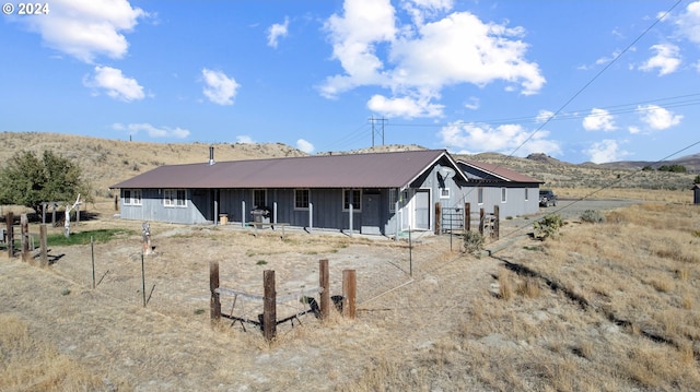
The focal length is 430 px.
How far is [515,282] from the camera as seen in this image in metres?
11.0

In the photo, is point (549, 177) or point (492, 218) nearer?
point (492, 218)

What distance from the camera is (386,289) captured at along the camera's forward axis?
10.7 metres

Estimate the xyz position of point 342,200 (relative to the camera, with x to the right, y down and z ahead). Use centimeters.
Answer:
(-34, 21, 2094)

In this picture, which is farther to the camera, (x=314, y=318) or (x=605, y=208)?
(x=605, y=208)

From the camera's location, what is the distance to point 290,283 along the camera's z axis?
11.5m

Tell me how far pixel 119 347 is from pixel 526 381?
6384 mm

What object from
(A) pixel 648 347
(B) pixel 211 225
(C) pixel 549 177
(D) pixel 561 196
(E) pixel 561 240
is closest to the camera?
(A) pixel 648 347

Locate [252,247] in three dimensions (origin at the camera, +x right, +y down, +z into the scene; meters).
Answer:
(-3.97, 2.08, 17.61)

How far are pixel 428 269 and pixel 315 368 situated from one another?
274 inches

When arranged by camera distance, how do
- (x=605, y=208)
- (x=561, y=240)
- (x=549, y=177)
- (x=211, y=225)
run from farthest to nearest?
(x=549, y=177) → (x=605, y=208) → (x=211, y=225) → (x=561, y=240)

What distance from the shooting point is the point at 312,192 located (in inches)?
855

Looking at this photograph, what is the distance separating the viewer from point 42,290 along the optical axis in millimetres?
10945

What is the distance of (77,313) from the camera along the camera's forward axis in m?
9.04

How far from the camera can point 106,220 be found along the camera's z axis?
30250 millimetres

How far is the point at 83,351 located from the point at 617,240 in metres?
17.6

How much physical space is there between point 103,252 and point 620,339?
16915mm

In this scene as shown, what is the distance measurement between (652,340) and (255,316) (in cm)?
732

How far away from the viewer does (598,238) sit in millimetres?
17391

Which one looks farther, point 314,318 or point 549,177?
point 549,177

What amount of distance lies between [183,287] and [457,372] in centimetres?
780

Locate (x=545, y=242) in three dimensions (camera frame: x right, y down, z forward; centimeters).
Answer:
(755, 182, 1681)

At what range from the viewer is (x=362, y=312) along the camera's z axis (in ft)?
29.7
